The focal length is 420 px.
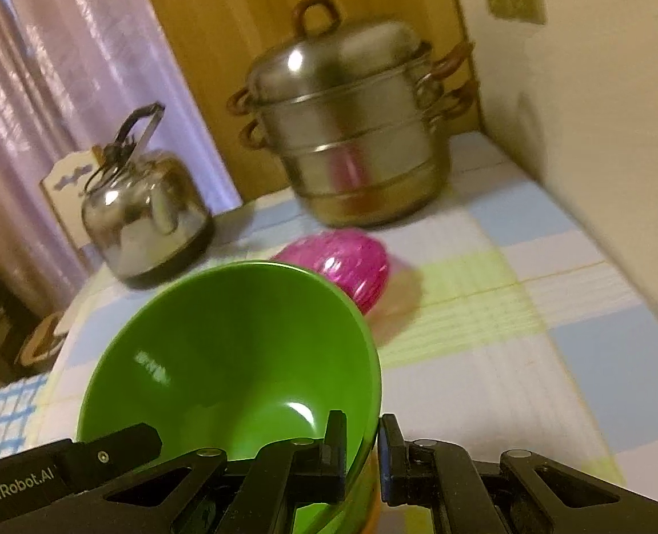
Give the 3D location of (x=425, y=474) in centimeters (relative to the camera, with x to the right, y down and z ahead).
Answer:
(2.1, 4.5, 8.4)

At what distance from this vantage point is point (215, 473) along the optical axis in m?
0.080

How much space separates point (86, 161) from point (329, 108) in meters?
1.480

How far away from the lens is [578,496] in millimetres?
65

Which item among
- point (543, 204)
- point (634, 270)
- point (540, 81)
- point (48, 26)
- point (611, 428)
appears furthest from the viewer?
point (48, 26)

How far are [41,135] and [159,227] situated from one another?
1.412 meters

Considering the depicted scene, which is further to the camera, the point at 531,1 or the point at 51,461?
the point at 531,1

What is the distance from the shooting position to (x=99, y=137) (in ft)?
5.210

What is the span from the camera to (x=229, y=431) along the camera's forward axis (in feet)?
0.666

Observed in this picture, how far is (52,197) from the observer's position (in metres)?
1.637

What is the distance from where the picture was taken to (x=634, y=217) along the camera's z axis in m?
0.366

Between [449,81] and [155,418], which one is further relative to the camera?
[449,81]

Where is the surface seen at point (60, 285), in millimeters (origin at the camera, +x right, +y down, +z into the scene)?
(-1445, 55, 1977)

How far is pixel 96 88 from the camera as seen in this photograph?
4.874 ft

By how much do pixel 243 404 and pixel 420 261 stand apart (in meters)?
0.374

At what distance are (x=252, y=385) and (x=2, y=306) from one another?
265.4 centimetres

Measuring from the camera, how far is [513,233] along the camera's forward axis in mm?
523

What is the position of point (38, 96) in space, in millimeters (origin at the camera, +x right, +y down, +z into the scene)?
(-1248, -773, 1424)

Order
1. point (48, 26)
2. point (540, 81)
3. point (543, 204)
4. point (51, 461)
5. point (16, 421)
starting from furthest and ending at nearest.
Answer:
point (48, 26) > point (16, 421) > point (543, 204) > point (540, 81) > point (51, 461)

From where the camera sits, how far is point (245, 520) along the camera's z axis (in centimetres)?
6.0

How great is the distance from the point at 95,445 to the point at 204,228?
26.14 inches

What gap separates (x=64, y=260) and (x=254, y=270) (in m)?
2.131

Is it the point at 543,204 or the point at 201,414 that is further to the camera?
the point at 543,204
